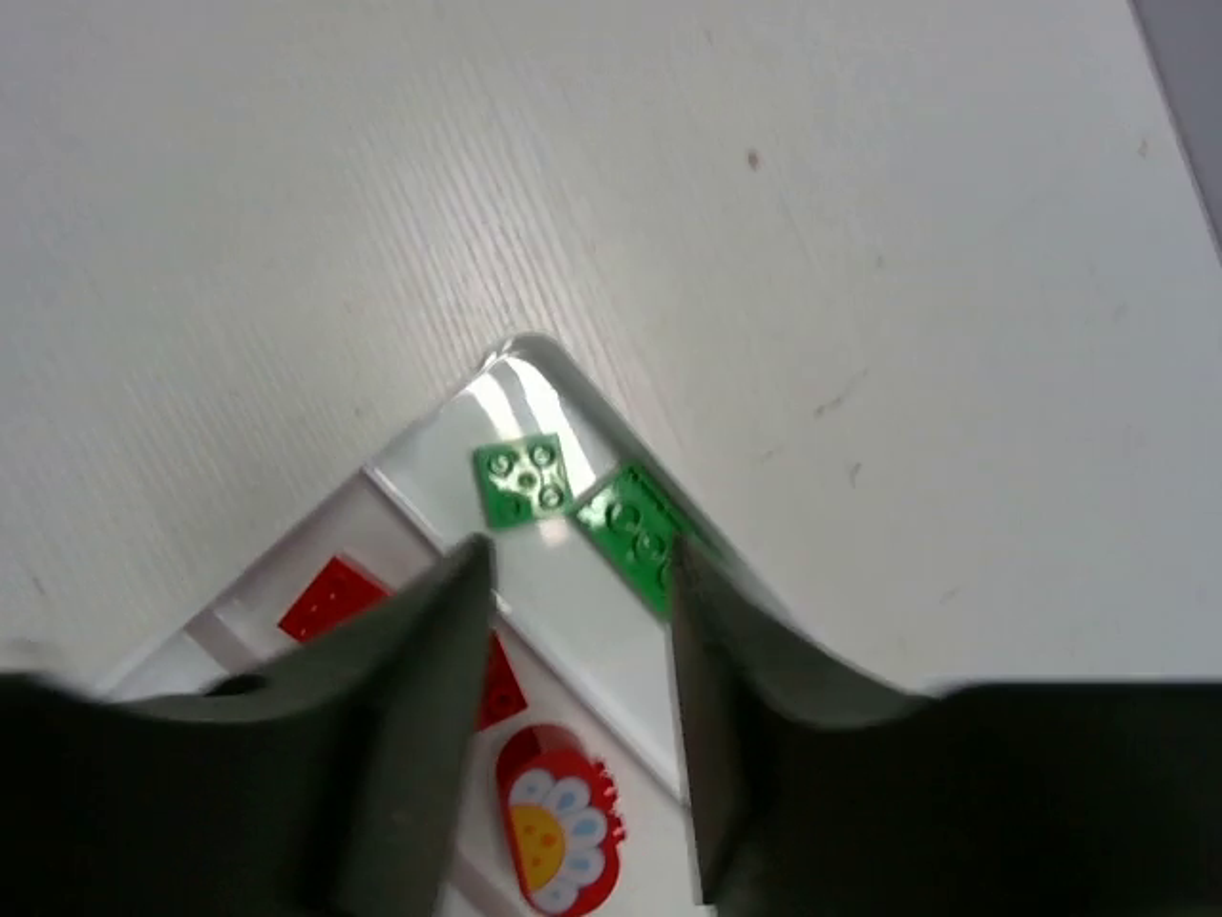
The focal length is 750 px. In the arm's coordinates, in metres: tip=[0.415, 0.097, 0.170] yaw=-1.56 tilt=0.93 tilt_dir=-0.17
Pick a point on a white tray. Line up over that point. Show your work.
White tray: at (520, 356)
Spot straight below the gripper: (508, 520)
Offset right in the picture ≈ 0.006 m
Offset up in the picture ≈ 0.065 m
Picture right, in the arm's axes = (cos(yaw), sin(yaw)) = (cos(-1.56), sin(-1.56)) = (0.011, -1.000)
Picture up, in the arm's axes = (-sin(yaw), cos(yaw)) = (1.000, 0.011)
Move = offset right × picture right + offset up × picture up = 0.006 × (0.011, -1.000) + 0.065 × (1.000, 0.011) = (0.065, -0.005) m
Goal = tip + move = (0.415, 0.097) + (0.065, -0.005) = (0.480, 0.092) m
Length of the move = √(0.065² + (-0.005)²) = 0.065 m
Lined up to begin with (within 0.02 m)? 0.065 ≥ 0.02, so no
